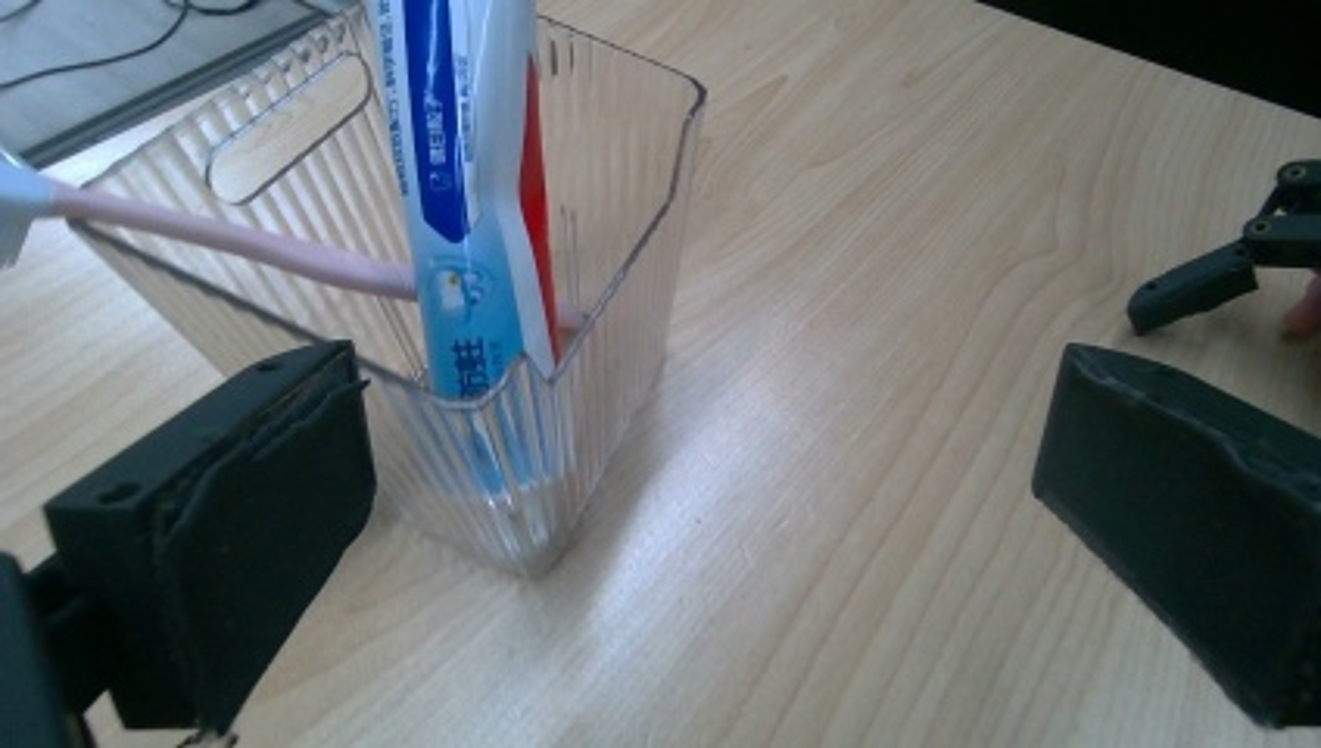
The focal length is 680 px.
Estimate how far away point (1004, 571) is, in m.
0.209
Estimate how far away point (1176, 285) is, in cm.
24.6
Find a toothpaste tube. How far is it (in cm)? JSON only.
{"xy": [456, 42], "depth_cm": 15.2}
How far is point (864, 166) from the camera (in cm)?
31.9
